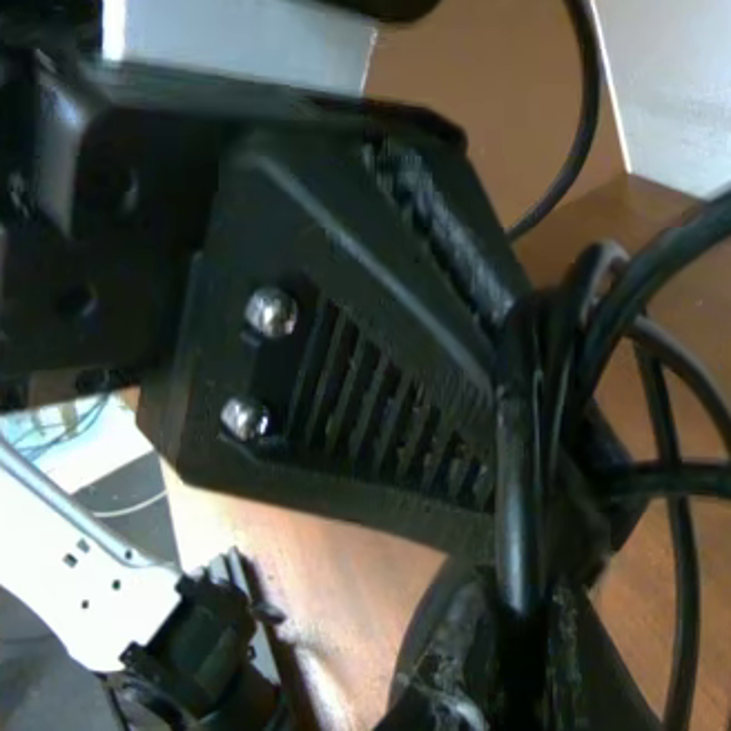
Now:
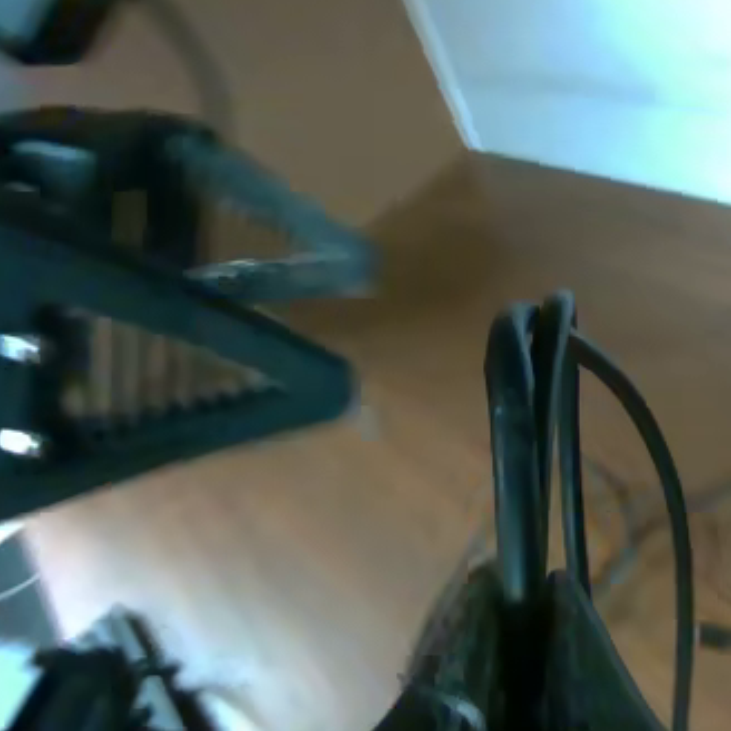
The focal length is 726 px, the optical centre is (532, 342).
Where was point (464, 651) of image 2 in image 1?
on the gripper
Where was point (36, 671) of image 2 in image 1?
[177, 597]
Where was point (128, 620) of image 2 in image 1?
[241, 564]
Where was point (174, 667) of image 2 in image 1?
[278, 618]
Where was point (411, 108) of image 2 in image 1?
[578, 124]
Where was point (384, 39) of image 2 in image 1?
[565, 54]
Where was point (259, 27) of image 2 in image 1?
[452, 30]
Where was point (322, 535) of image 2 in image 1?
hidden
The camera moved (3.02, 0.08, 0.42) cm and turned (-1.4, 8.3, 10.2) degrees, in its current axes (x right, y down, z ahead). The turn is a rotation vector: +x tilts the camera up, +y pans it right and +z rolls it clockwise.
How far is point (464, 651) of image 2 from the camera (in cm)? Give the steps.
Match in image 1: it moves with the camera, so can't triangulate
Depth by eye: about 6.9 cm
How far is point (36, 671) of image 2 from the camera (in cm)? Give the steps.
Match in image 1: (177, 597)
Lens distortion: too large to triangulate
Depth by eye: about 41.2 cm
